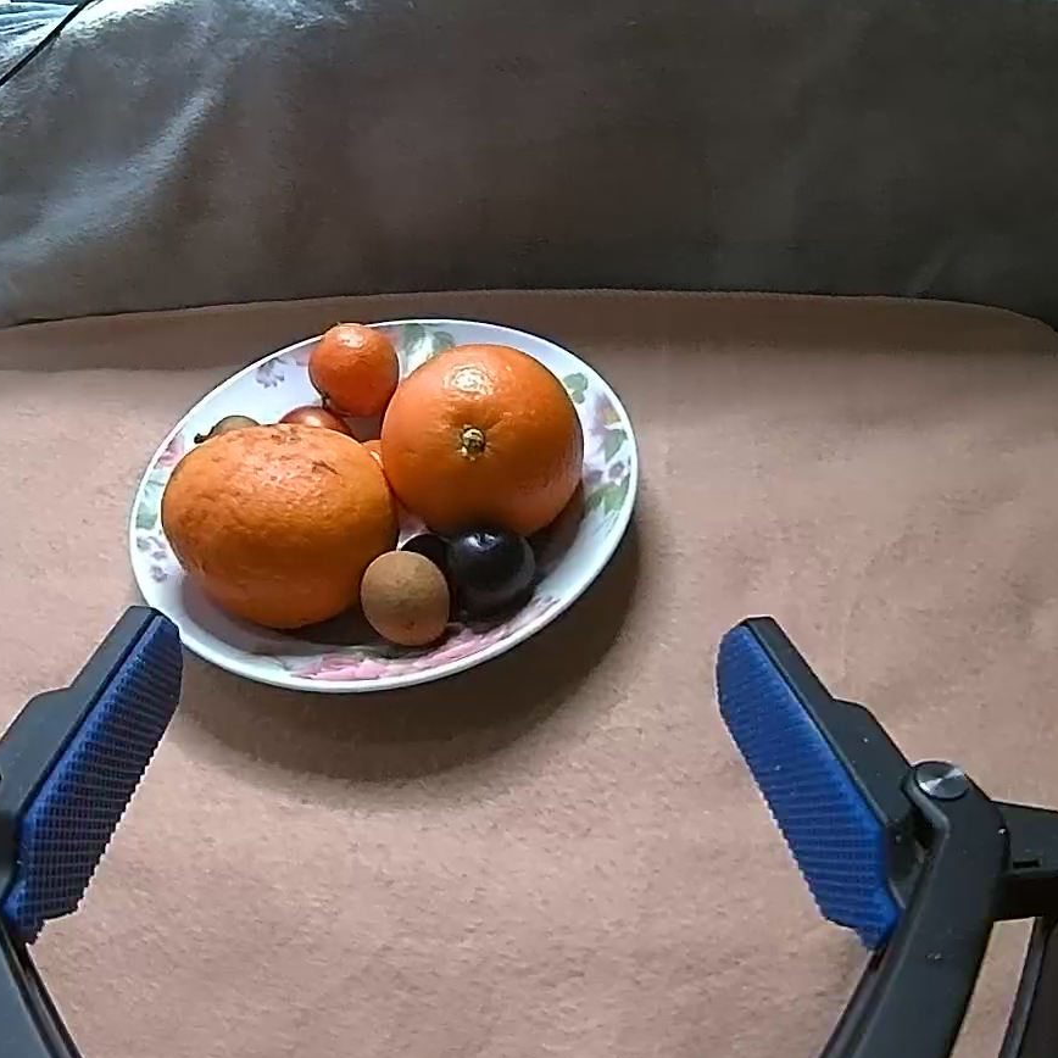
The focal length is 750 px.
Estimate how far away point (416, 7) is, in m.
0.277
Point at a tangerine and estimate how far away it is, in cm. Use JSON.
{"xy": [271, 514], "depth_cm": 20.2}
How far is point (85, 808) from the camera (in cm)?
7.2
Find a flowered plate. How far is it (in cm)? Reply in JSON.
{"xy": [332, 658], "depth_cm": 20.9}
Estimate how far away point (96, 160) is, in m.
0.342
